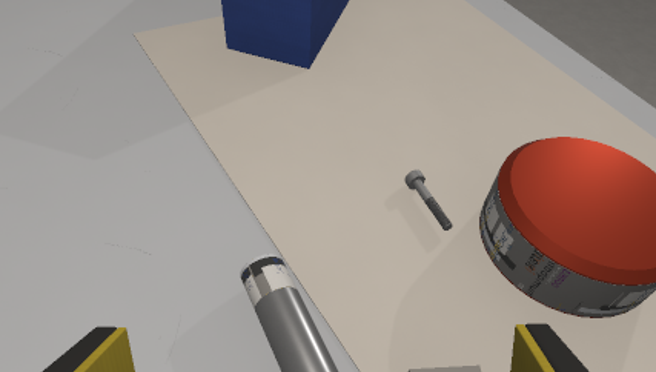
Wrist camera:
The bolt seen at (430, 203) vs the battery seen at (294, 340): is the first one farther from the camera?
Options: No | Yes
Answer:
Yes
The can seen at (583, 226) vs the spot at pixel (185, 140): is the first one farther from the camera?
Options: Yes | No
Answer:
No
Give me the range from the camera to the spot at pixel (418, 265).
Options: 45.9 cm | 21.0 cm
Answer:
21.0 cm
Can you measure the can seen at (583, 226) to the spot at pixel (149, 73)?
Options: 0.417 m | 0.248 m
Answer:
0.248 m
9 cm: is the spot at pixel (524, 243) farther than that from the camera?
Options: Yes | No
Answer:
Yes
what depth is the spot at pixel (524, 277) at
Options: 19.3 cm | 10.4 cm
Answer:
19.3 cm
